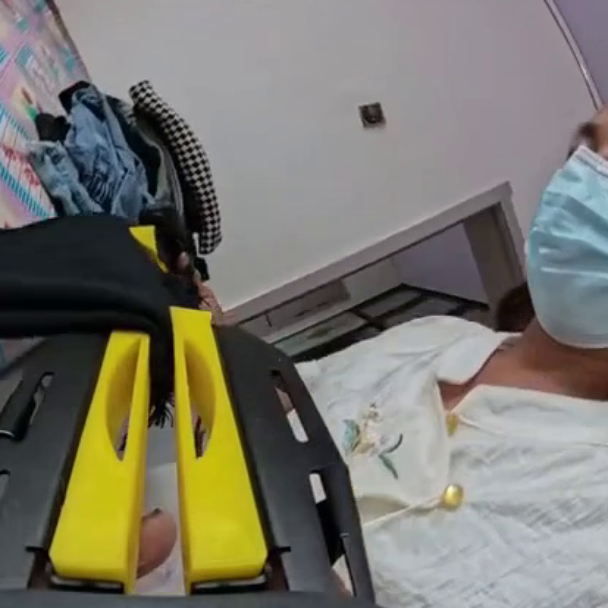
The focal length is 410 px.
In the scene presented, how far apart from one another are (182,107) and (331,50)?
610 millimetres

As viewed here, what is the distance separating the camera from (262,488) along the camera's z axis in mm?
75

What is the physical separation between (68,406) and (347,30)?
174.8cm

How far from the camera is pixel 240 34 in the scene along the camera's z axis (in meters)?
1.377

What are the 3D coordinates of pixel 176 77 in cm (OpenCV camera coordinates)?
(-42.5, -86.2, 137.2)

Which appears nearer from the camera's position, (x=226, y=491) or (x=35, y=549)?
(x=35, y=549)

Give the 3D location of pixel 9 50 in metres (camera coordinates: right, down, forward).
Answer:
(-0.627, -0.615, 0.681)

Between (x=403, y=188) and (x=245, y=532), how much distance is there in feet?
5.385

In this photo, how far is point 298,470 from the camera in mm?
80

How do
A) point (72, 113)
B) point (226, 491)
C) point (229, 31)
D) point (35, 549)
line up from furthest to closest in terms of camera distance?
point (229, 31)
point (72, 113)
point (226, 491)
point (35, 549)

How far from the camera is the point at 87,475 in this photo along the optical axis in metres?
0.066

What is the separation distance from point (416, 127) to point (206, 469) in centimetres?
170.6

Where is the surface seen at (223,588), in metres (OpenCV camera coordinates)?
(-0.010, 0.048, 0.060)

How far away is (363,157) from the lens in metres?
1.534

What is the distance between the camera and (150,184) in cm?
93.1

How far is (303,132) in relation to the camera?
1.481 meters

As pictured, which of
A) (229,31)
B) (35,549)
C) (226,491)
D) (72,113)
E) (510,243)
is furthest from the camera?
(510,243)

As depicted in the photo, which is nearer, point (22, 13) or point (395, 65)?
point (22, 13)

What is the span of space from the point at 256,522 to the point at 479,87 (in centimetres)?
192.1

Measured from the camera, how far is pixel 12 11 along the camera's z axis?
0.824 m

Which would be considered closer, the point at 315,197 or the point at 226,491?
the point at 226,491

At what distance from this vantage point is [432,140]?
1572 millimetres

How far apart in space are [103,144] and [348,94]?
3.524 ft
